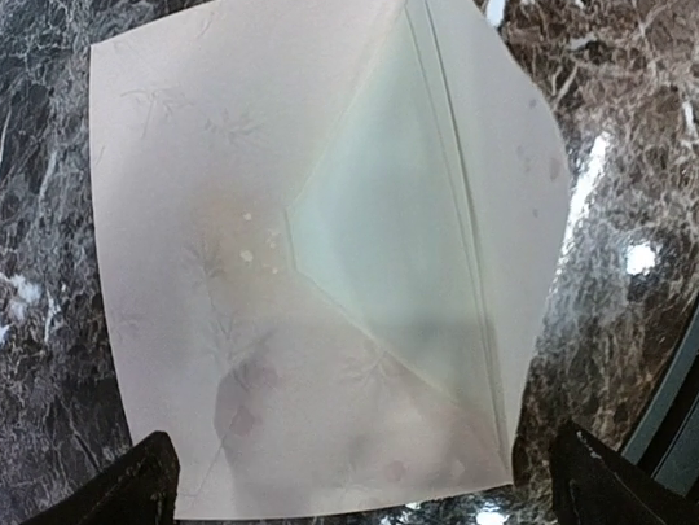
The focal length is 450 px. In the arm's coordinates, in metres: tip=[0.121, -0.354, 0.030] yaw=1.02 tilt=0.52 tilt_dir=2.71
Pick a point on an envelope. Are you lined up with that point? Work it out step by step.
Envelope: at (328, 156)
Spot straight below the gripper: (369, 429)
Offset right in the image: about -0.011 m
Offset up in the image: about 0.074 m
Image right, in the arm's axes = (cos(yaw), sin(yaw)) = (cos(1.02), sin(1.02)) = (0.523, 0.852)
Image up, in the arm's axes = (-sin(yaw), cos(yaw)) = (-0.852, 0.523)
Move = offset right * image right + offset up * image up = -0.011 * (0.523, 0.852) + 0.074 * (-0.852, 0.523) = (-0.069, 0.029) m
Goal = tip + move = (0.121, -0.354) + (-0.069, 0.029) = (0.052, -0.325) m
Length of the move = sqrt((-0.069)^2 + 0.029^2) = 0.075 m
Lined up (within 0.02 m)? 0.075 >= 0.02, so no
